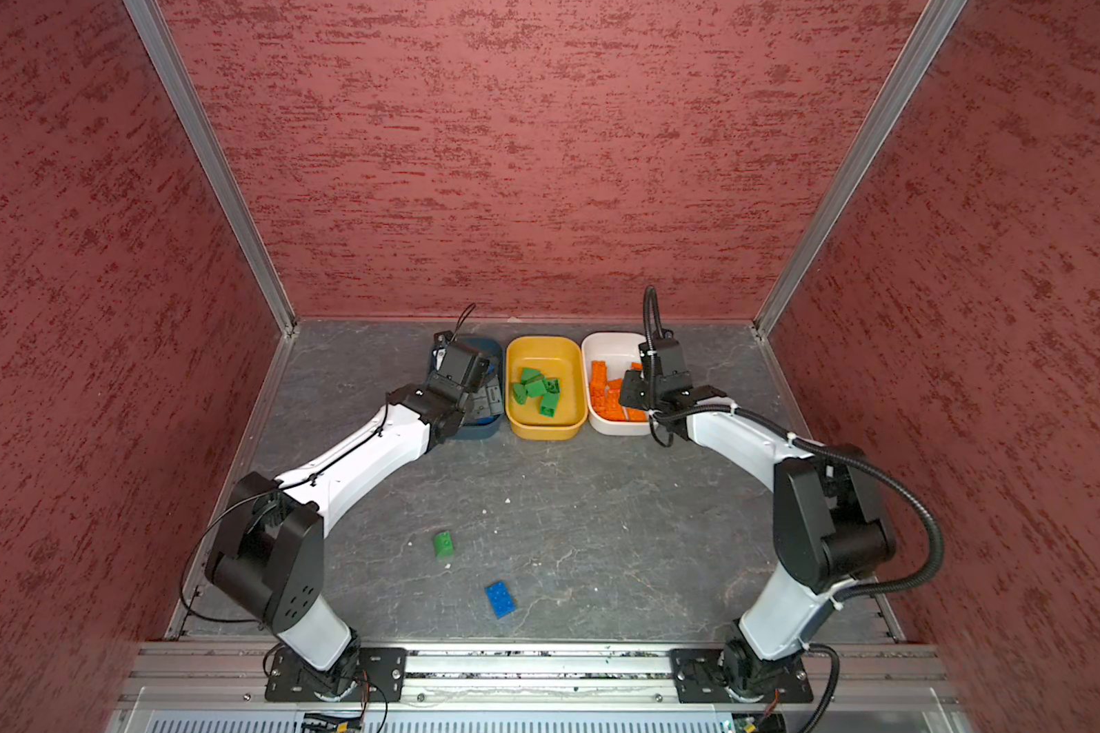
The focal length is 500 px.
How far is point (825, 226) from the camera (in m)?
1.033
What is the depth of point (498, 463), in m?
0.999
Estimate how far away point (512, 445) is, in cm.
102.2
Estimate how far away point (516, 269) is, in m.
1.142
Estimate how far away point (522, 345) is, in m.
1.113
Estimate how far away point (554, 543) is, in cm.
89.7
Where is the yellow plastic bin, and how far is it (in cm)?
(559, 358), 113.7 cm
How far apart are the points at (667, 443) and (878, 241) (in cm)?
55.1
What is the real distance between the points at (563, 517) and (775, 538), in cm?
44.1
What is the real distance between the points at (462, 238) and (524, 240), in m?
0.135
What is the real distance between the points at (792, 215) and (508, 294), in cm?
62.9
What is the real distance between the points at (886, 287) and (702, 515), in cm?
51.9
